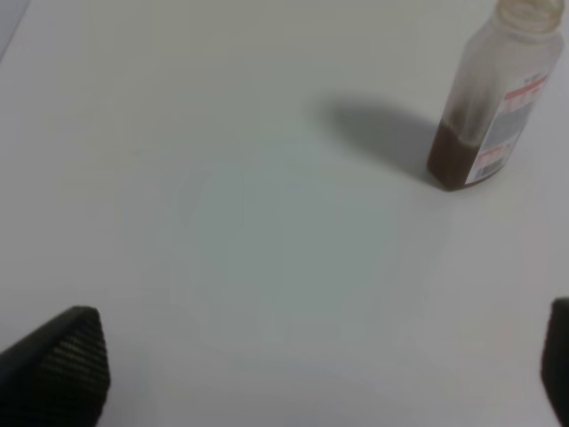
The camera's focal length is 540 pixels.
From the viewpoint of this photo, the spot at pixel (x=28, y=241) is 0.38 m away.
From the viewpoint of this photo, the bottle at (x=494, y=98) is 0.34 m away.
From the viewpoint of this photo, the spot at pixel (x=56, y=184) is 0.41 m away.
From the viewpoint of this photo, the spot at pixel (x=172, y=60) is 0.51 m away.
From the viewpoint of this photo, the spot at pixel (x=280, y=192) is 0.41 m away.
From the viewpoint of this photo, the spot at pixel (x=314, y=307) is 0.35 m away.
